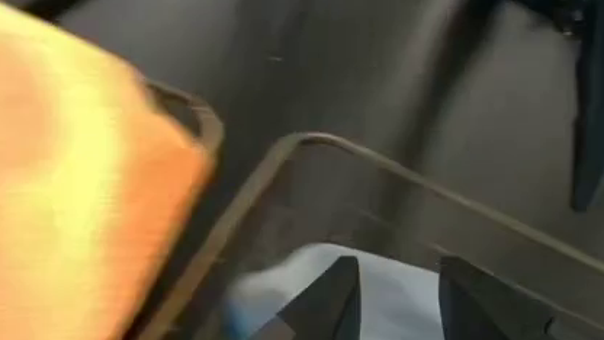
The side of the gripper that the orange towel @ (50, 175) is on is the left.
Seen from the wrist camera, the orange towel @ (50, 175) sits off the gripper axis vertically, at 2.1 cm up.
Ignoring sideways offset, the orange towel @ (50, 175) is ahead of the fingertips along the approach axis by 1.1 cm.
